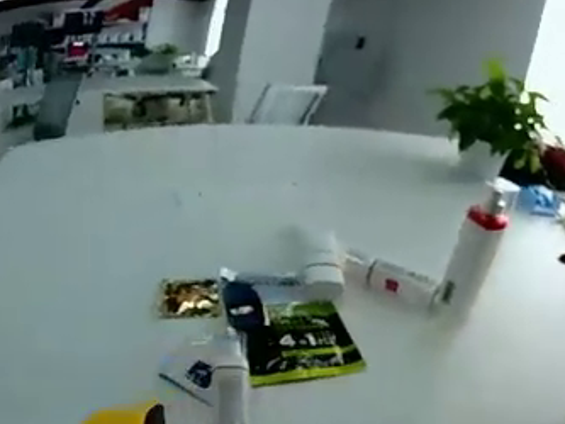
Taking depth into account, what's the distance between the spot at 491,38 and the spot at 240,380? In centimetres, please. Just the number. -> 271.5
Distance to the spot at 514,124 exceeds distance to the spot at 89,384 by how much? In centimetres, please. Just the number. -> 59.9
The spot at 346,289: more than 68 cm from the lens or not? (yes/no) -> No
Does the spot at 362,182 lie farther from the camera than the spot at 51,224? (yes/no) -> Yes
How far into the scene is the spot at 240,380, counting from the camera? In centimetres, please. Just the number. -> 23.9
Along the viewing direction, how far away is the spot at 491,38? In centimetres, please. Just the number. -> 204.6
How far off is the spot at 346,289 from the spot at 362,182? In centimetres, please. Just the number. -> 41.3
